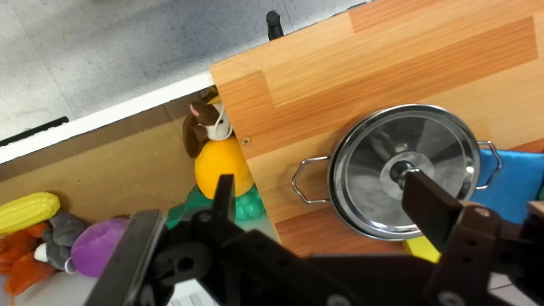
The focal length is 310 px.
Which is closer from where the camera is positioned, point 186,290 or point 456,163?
point 456,163

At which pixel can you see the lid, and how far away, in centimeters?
(372,165), 22.7 centimeters

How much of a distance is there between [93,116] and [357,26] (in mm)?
240

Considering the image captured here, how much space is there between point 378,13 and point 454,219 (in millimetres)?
156

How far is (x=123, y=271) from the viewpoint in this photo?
0.281 ft

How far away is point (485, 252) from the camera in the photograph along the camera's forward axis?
0.09 metres

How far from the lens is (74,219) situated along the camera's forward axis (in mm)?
364

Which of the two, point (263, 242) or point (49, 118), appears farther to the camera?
point (49, 118)

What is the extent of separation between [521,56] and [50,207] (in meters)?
0.47

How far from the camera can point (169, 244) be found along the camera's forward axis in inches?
4.26

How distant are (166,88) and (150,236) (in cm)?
20.5

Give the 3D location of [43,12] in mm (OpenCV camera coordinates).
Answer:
(-592, -365, 809)

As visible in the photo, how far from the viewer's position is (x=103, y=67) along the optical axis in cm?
84.3

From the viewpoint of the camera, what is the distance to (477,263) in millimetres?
83

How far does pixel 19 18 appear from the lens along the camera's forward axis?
2.692ft

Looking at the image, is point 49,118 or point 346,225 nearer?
point 346,225

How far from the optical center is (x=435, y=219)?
13.4 centimetres

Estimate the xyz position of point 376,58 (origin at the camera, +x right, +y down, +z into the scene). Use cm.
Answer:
(7.6, -6.9, 22.6)
